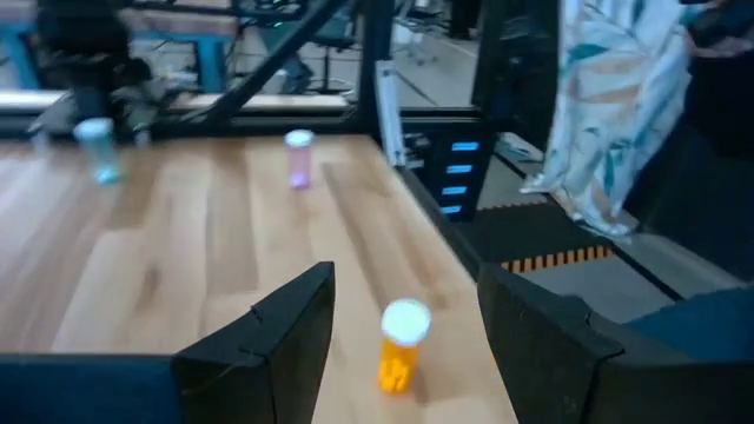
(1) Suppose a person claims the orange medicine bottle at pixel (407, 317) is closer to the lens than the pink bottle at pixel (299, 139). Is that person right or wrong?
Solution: right
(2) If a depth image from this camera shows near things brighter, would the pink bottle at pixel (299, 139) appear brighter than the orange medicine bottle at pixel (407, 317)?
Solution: no
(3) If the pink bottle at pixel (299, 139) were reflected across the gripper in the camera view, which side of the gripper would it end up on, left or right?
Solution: right
